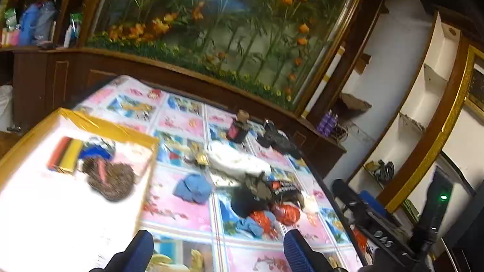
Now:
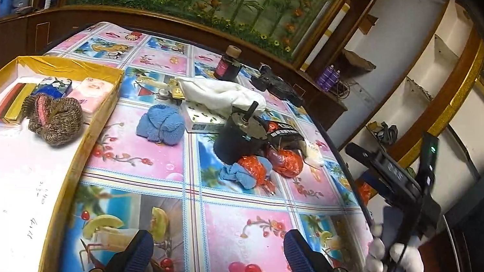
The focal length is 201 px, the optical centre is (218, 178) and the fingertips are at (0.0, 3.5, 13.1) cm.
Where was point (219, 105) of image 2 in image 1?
[235, 173]
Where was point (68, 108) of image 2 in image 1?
[125, 173]
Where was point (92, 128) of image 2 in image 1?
[141, 188]
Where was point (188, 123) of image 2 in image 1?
[212, 186]
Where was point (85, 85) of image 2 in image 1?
[129, 150]
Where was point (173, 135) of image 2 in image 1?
[203, 197]
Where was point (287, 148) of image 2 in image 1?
[288, 201]
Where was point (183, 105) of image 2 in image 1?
[207, 171]
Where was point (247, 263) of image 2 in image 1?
out of view
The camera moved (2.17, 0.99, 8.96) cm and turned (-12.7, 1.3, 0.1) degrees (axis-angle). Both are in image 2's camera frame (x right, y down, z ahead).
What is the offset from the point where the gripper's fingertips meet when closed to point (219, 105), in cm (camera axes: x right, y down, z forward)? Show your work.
In image 1: (235, 173)
Lens distortion: too large to triangulate
Depth by eye ≈ 26.1 cm
Right of the camera ≈ 0.1 cm
Down from the camera ≈ -9.9 cm
Offset = (right, down, depth) − fingertips = (0.1, -9.9, 26.1) − (0.0, 3.5, 13.1) = (0.1, -13.4, 13.0) cm
Between the fingers? no
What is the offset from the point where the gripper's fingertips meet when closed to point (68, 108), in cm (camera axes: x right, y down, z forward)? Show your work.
In image 1: (125, 173)
Lens distortion: too large to triangulate
Depth by eye ≈ 15.7 cm
Right of the camera ≈ -15.7 cm
Down from the camera ≈ -7.3 cm
Offset = (right, down, depth) − fingertips = (-15.7, -7.3, 15.7) − (0.0, 3.5, 13.1) = (-15.7, -10.8, 2.6) cm
Between the fingers? no
